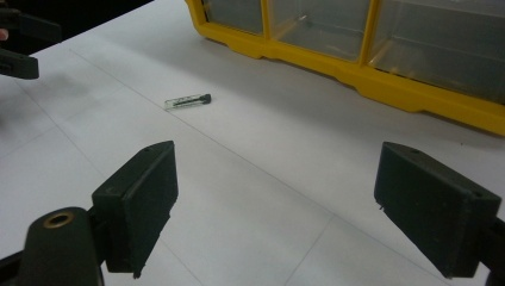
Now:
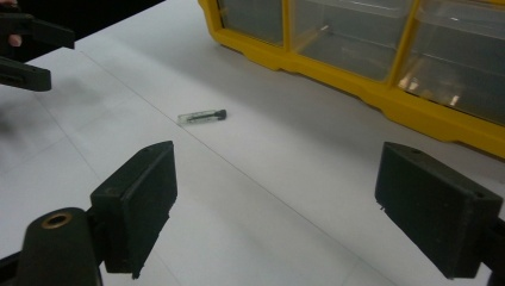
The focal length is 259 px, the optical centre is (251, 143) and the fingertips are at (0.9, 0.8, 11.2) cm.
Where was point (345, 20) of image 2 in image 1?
[320, 8]
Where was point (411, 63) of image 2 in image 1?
[380, 44]
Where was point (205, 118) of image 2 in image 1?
[191, 102]
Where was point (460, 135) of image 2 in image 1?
[425, 104]
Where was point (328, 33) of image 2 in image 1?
[306, 22]
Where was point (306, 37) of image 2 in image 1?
[285, 26]
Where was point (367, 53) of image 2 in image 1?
[340, 36]
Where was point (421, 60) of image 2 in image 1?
[390, 41]
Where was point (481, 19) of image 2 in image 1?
out of view
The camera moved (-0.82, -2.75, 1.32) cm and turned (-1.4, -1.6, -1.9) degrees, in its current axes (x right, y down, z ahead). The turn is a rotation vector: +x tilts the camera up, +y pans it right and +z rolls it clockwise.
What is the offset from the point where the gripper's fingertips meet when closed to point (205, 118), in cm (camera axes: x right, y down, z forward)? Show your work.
Same point in image 1: (191, 102)
Lens distortion: small
Corrected for the turn = (191, 102) rotated by (1.4, 1.6, 1.9) degrees = (200, 94)
Shift in y = 94 - 118 = -24 px
Pixels from centre = 94 - 143 = -49 px
Depth = (focal length · move down - pixels from centre · move ahead) / shift = (259 · (-2.75) - (-49) · 1.32) / (-24) = (-712.25 - (-64.68)) / (-24) = -647.57 / (-24) = 27.0 cm
Right of the camera = (x - centre x) · depth / focal length = (205 - 251) · 27.0 / 259 = -4.8 cm
Down from the camera = (y - centre y) · depth / focal length = (118 - 143) · 27.0 / 259 = -2.6 cm
Offset = (right, down, depth) - fingertips = (-4.8, -2.6, 27.0) - (0.9, 0.8, 11.2) = (-5.7, -3.4, 15.8) cm
Is that point where the fingertips would close? no
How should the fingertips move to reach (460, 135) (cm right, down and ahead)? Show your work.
Same point in image 1: (425, 104)
Lens distortion: small
Corrected for the turn = (425, 104) rotated by (1.4, 1.6, 1.9) degrees = (438, 103)
Shift in y = 103 - 135 = -32 px
Pixels from centre = 103 - 143 = -40 px
Depth = (focal length · move down - pixels from centre · move ahead) / shift = (259 · (-2.75) - (-40) · 1.32) / (-32) = (-712.25 - (-52.8)) / (-32) = -659.45 / (-32) = 20.6 cm
Right of the camera ≈ 16.8 cm
Down from the camera ≈ -0.7 cm
Offset = (right, down, depth) - fingertips = (16.8, -0.7, 20.6) - (0.9, 0.8, 11.2) = (15.9, -1.5, 9.4) cm
Is that point where the fingertips would close? no
